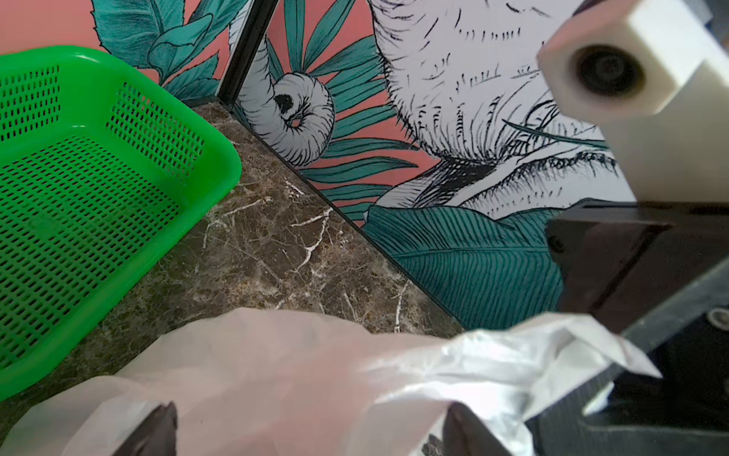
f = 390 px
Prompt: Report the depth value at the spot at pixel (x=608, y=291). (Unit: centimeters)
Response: 13.8 cm

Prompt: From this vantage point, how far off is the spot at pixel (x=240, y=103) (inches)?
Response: 31.0 in

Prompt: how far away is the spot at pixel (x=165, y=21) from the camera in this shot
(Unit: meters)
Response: 0.529 m

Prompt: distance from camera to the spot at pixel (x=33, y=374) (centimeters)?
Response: 21.8 cm

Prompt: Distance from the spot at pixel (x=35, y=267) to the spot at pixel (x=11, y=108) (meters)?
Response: 0.178 m

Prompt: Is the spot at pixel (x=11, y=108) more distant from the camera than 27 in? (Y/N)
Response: N

